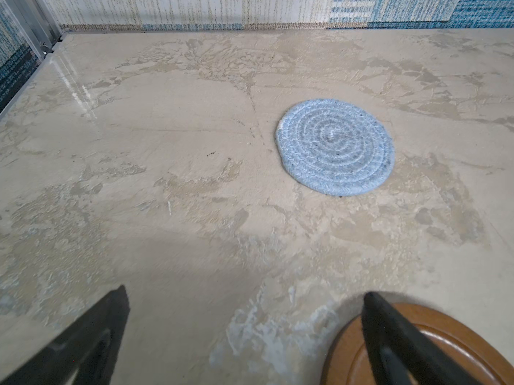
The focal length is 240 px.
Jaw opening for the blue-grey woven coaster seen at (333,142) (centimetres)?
That'd be about 10.3 centimetres.
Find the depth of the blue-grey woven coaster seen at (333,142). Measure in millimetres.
Somewhere near 221 millimetres.
